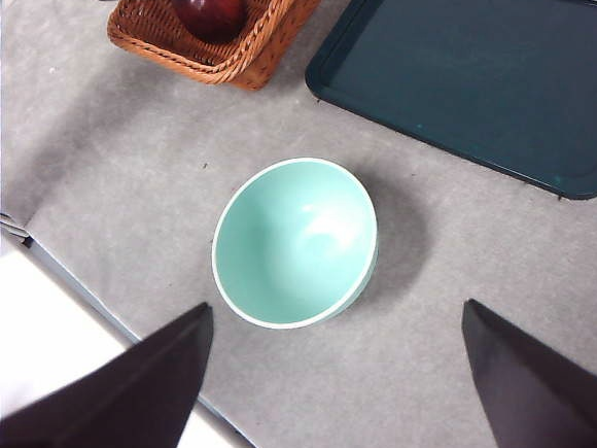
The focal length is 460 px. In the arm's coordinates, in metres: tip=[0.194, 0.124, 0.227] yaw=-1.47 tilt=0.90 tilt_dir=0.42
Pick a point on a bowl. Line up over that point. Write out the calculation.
Bowl: at (295, 242)
Where the gripper would land: (456, 389)
Gap right in the picture ≈ -0.110 m
Gap up in the picture ≈ 0.111 m
Picture right, in the arm's axes = (cos(yaw), sin(yaw)) = (cos(-1.47), sin(-1.47)) = (0.101, -0.995)
Picture up, in the arm's axes = (-sin(yaw), cos(yaw)) = (0.995, 0.101)
Move = gap right × picture right + gap up × picture up = -0.110 × (0.101, -0.995) + 0.111 × (0.995, 0.101) = (0.099, 0.121) m
Goal = tip + move = (0.194, 0.124) + (0.099, 0.121) = (0.293, 0.245) m
Distance to move = √(0.099² + 0.121²) = 0.156 m
Already lined up (within 0.02 m)? 0.156 ≥ 0.02, so no
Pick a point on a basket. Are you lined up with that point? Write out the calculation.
Basket: at (239, 63)
Where the gripper would land: (456, 389)
Gap right in the picture ≈ -0.136 m
Gap up in the picture ≈ 0.247 m
Picture right, in the arm's axes = (cos(yaw), sin(yaw)) = (cos(-1.47), sin(-1.47)) = (0.101, -0.995)
Picture up, in the arm's axes = (-sin(yaw), cos(yaw)) = (0.995, 0.101)
Move = gap right × picture right + gap up × picture up = -0.136 × (0.101, -0.995) + 0.247 × (0.995, 0.101) = (0.232, 0.160) m
Goal = tip + move = (0.194, 0.124) + (0.232, 0.160) = (0.426, 0.284) m
Distance to move = √(0.232² + 0.160²) = 0.282 m
Lined up (within 0.02 m)? 0.282 ≥ 0.02, so no
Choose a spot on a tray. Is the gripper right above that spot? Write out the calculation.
Tray: at (484, 62)
Where the gripper would land: (456, 389)
Gap right in the picture ≈ 0.051 m
Gap up in the picture ≈ 0.241 m
Picture right, in the arm's axes = (cos(yaw), sin(yaw)) = (cos(-1.47), sin(-1.47)) = (0.101, -0.995)
Picture up, in the arm's axes = (-sin(yaw), cos(yaw)) = (0.995, 0.101)
Move = gap right × picture right + gap up × picture up = 0.051 × (0.101, -0.995) + 0.241 × (0.995, 0.101) = (0.245, -0.026) m
Goal = tip + move = (0.194, 0.124) + (0.245, -0.026) = (0.439, 0.098) m
Distance to move = √(0.245² + (-0.026)²) = 0.246 m
Lined up (within 0.02 m)? 0.246 ≥ 0.02, so no
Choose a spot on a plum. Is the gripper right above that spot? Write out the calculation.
Plum: at (211, 5)
Where the gripper would land: (456, 389)
Gap right in the picture ≈ -0.172 m
Gap up in the picture ≈ 0.325 m
Picture right, in the arm's axes = (cos(yaw), sin(yaw)) = (cos(-1.47), sin(-1.47)) = (0.101, -0.995)
Picture up, in the arm's axes = (-sin(yaw), cos(yaw)) = (0.995, 0.101)
Move = gap right × picture right + gap up × picture up = -0.172 × (0.101, -0.995) + 0.325 × (0.995, 0.101) = (0.306, 0.204) m
Goal = tip + move = (0.194, 0.124) + (0.306, 0.204) = (0.500, 0.328) m
Distance to move = √(0.306² + 0.204²) = 0.368 m
Lined up (within 0.02 m)? 0.368 ≥ 0.02, so no
